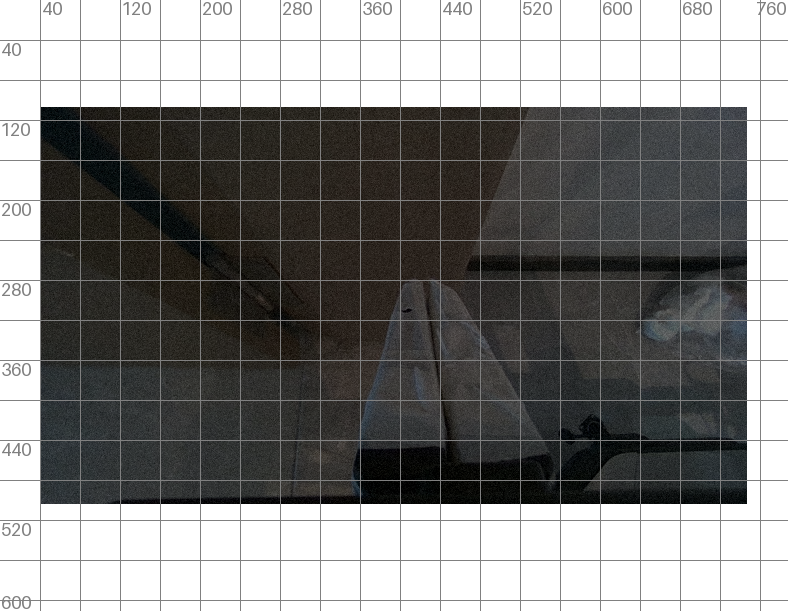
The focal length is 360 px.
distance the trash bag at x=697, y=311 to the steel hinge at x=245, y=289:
74.9 cm
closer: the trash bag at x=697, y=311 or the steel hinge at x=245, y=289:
the steel hinge
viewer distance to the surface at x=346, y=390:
66.5 cm
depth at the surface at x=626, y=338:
69.1 cm
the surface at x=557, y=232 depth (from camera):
61.3 cm
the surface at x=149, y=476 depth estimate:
61.3 cm
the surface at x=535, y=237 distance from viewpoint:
63.0 cm
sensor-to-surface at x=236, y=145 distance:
21.0 cm
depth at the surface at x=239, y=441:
62.4 cm
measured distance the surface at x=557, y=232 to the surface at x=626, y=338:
26.5 cm
